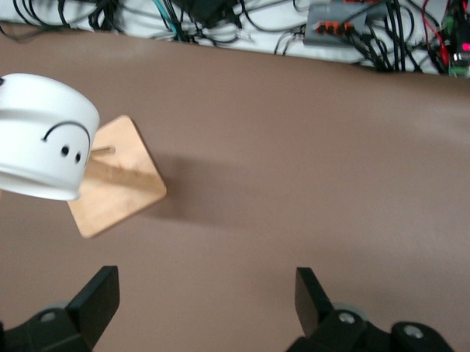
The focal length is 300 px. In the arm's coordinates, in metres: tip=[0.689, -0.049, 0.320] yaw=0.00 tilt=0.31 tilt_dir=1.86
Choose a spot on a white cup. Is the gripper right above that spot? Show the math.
White cup: pixel (36, 129)
Spot straight below the gripper: (239, 249)
Offset right in the image ≈ -0.131 m
Offset up in the image ≈ 0.104 m
Image right, in the arm's axes = (cos(yaw), sin(yaw)) = (cos(0.00), sin(0.00)) = (1.000, 0.000)
Image up, in the arm's axes = (-sin(yaw), cos(yaw)) = (0.000, 1.000)
Move = offset right · image right + offset up · image up = -0.131 · (1.000, 0.000) + 0.104 · (0.000, 1.000) = (-0.131, 0.104) m
Target = tip + move = (0.689, -0.049) + (-0.131, 0.104) = (0.558, 0.055) m
Length of the move = √((-0.131)² + 0.104²) = 0.167 m
Lined up (within 0.02 m)? 0.167 ≥ 0.02, so no
